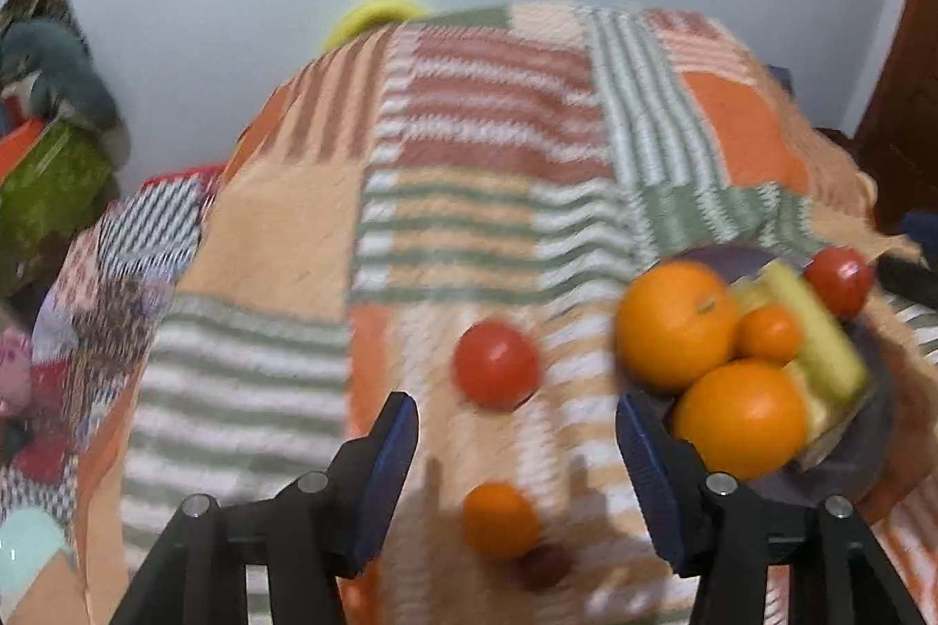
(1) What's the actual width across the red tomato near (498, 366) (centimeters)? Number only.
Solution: 4.7
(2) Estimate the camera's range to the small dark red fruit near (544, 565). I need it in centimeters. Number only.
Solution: 15.7
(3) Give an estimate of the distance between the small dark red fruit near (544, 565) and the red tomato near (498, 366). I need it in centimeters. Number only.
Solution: 9.8
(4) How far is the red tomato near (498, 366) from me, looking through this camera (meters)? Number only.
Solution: 0.203
